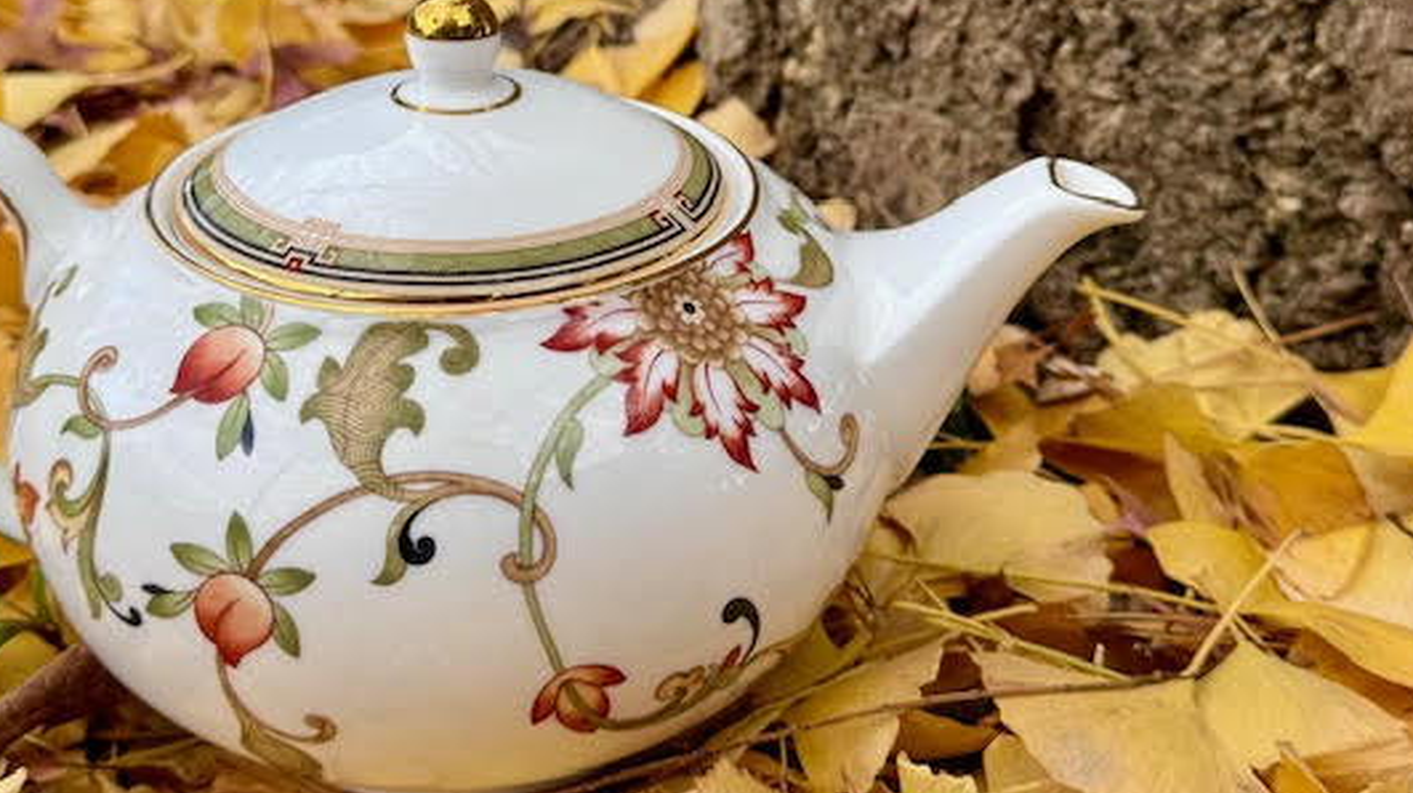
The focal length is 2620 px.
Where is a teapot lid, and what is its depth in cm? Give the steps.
Location: (451, 182)
Edges: (147, 203), (749, 171)
Size in pixels = √((749 - 147)² + (203 - 171)²) = 603 px
Physical size ≈ 10.3 cm
Depth = focal length × physical size / size in pixels = 2620 × 10.3 / 603 = 44.8 cm
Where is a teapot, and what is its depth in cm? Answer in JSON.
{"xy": [443, 405], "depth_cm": 42.5}
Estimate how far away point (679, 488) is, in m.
0.431
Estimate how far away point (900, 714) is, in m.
0.478
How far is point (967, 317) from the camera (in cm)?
46.8
